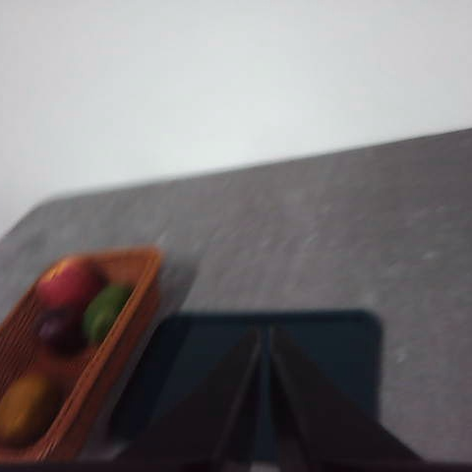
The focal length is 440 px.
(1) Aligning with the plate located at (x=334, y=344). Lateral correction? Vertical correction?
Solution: To face the plate located at (x=334, y=344) head-on, the hand should translate 7.2 cm to the right and 19.2 cm down.
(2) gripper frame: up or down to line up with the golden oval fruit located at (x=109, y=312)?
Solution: In the end effector's frame, pointing straight at the golden oval fruit located at (x=109, y=312) requires the gripper to move down.
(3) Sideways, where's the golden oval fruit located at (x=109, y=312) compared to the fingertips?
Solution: The arm's lateral step to align the jaws with the golden oval fruit located at (x=109, y=312) is 17.8 cm to the left.
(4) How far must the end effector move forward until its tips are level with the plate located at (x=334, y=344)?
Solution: For the fingertips to be even with the plate located at (x=334, y=344), the arm must advance 27.1 cm.
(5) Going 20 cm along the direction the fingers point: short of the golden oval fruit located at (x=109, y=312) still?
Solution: yes
